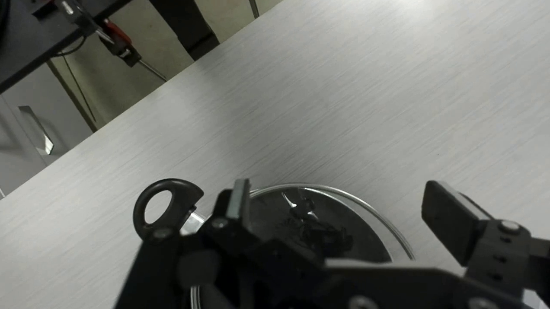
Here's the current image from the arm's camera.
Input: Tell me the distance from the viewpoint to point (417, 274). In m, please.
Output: 0.094 m
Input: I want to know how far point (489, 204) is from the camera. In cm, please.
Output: 44.5 cm
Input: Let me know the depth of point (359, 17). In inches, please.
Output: 18.3 in
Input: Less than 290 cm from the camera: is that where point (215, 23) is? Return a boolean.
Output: True
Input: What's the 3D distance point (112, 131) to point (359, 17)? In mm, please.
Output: 404 mm
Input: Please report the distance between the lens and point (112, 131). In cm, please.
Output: 48.0 cm
